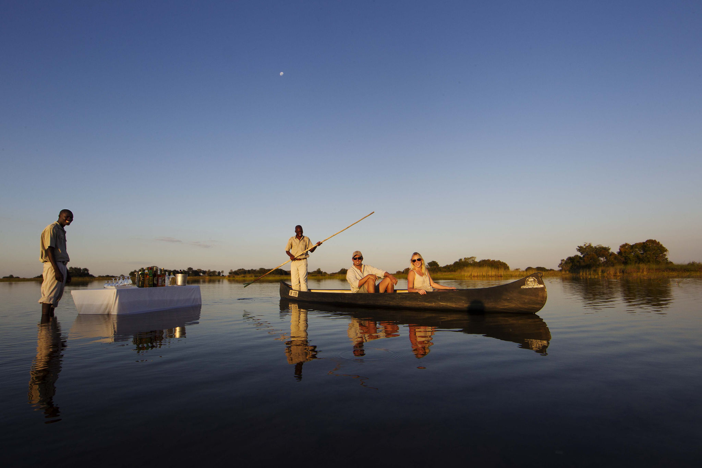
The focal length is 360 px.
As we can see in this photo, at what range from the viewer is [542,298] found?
7.51 m

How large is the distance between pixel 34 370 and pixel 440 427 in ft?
12.4

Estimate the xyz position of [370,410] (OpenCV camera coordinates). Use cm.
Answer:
(13, 115, 238)

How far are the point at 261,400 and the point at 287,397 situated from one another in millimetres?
185

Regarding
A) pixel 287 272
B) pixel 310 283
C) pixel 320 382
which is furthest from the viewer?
pixel 287 272

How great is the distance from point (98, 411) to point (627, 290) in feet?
57.2

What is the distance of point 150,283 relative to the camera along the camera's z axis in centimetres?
898

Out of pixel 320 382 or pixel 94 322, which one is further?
pixel 94 322

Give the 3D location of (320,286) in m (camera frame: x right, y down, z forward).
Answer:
(-2.04, 3.47, 24.28)

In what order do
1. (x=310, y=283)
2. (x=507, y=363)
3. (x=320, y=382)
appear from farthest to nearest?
(x=310, y=283) → (x=507, y=363) → (x=320, y=382)

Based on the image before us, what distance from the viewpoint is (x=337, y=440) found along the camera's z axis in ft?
6.48

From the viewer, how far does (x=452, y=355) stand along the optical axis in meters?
4.02

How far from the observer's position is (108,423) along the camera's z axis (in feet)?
7.26

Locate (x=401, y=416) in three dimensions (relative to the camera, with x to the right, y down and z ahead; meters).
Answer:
(0.31, 1.14, 2.28)

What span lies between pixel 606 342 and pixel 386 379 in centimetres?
349

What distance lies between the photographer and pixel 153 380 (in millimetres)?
3135

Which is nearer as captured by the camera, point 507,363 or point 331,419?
point 331,419

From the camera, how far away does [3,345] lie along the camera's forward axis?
4.76 meters

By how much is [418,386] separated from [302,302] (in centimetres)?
917

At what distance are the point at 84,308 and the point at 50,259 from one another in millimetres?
2162

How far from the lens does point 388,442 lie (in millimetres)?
1946

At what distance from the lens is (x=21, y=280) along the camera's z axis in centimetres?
4334
